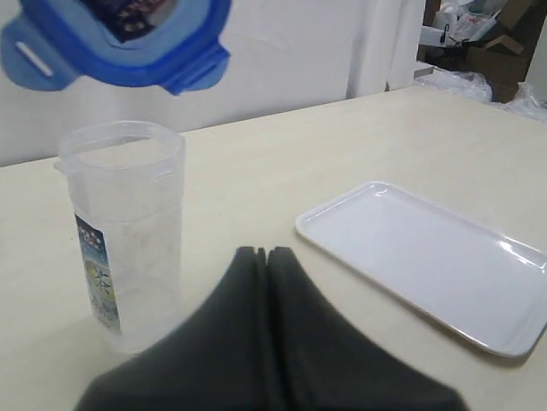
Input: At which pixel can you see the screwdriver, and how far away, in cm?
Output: I can't find the screwdriver in this picture.
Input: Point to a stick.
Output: This photo doesn't show any stick.
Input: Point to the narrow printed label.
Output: [97, 272]
